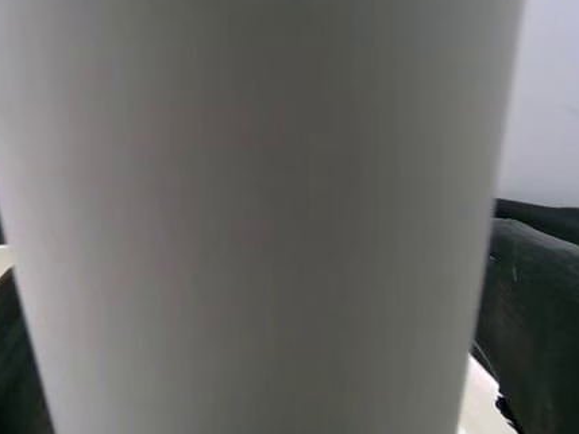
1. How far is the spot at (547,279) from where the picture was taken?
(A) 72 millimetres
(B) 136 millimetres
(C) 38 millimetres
(A) 72 millimetres
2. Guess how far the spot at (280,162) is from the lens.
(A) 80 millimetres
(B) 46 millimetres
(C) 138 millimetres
(B) 46 millimetres
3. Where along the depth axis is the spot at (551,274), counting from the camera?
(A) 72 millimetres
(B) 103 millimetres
(A) 72 millimetres
